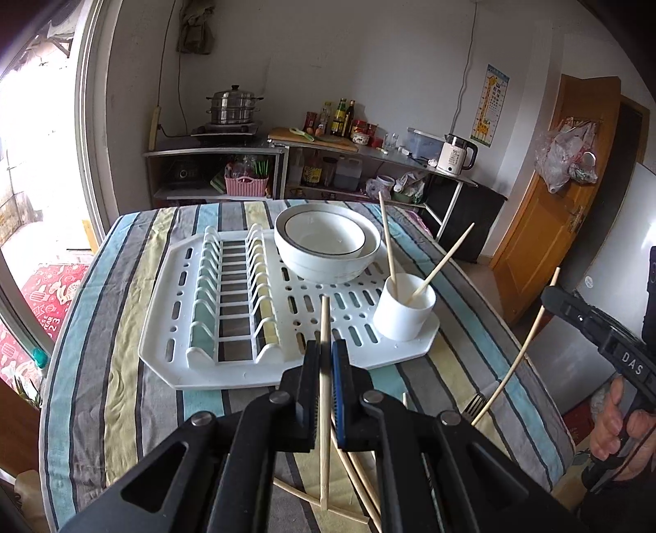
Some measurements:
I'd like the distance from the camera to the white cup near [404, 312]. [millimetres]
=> Approx. 279 mm
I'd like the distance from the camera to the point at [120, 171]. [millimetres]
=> Approx. 755 mm
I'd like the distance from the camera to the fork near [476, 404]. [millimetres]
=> Approx. 259 mm
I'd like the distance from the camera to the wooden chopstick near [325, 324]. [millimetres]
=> Approx. 146 mm
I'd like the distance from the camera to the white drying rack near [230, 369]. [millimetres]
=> Approx. 243 mm
